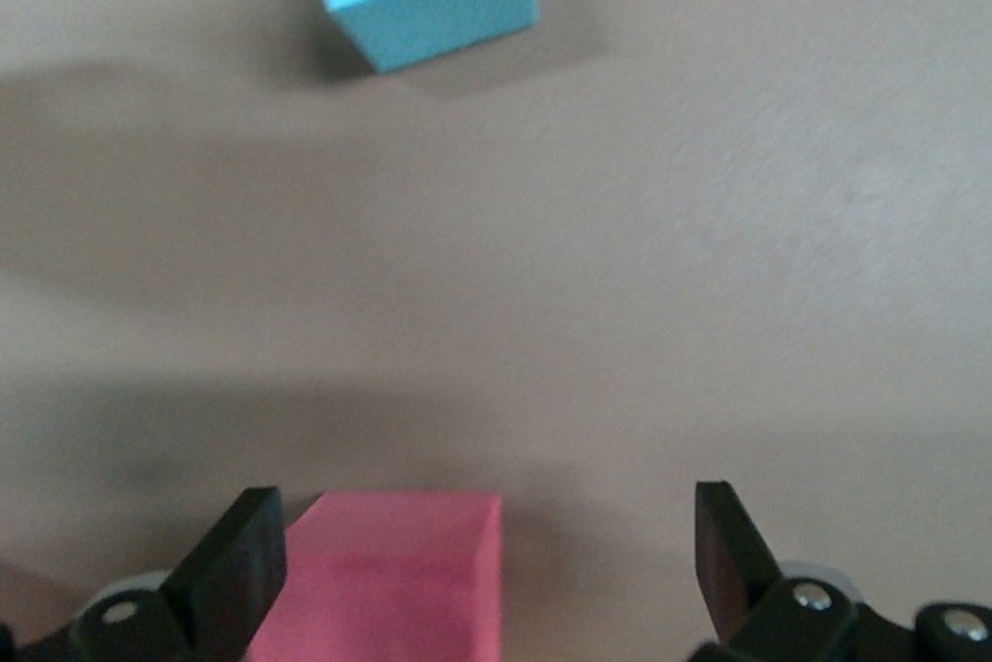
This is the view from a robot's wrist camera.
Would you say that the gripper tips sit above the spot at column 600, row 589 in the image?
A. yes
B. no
A. yes
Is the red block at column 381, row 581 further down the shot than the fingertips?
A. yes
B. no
A. yes
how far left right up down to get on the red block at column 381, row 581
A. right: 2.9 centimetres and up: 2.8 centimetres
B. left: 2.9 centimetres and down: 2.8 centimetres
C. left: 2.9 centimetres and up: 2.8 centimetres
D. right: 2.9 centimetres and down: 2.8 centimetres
B. left: 2.9 centimetres and down: 2.8 centimetres
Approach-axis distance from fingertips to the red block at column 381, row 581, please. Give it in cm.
1.0 centimetres.
